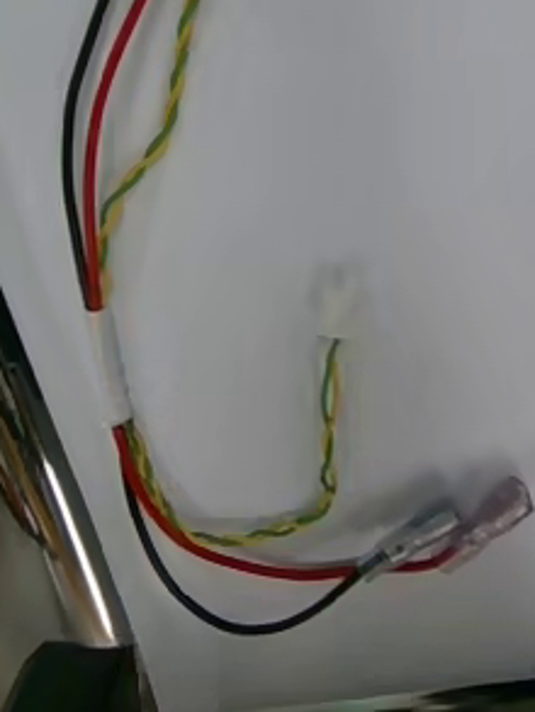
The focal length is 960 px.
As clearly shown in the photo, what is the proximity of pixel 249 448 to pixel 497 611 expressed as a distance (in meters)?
0.06

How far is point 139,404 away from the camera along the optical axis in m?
0.19

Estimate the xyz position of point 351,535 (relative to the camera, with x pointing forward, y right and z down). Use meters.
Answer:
(0.194, 0.017, 0.035)

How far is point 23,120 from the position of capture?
0.567ft

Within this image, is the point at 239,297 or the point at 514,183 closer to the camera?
the point at 514,183

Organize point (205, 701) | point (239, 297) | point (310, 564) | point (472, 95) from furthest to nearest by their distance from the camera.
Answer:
point (205, 701)
point (310, 564)
point (239, 297)
point (472, 95)

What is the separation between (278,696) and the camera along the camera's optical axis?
0.709ft

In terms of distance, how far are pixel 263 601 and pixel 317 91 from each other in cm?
10.6

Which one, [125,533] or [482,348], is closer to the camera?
[482,348]

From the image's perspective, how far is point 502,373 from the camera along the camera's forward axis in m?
0.17

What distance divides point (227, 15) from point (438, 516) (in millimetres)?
101

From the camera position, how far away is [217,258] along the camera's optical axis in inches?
6.91

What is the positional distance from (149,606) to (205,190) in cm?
9.3

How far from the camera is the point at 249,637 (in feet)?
0.69

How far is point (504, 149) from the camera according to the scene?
15.5cm

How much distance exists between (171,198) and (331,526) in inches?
2.82

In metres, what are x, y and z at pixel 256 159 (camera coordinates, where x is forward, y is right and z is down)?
(0.166, -0.002, -0.034)

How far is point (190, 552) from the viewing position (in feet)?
0.67

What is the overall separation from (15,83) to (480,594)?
13.1 centimetres

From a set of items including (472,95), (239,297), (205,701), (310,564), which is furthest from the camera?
(205,701)

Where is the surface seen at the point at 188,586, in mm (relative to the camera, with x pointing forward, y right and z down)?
(209, -16, 47)

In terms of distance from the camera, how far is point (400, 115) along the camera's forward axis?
157 mm

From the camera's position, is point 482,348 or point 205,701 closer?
point 482,348
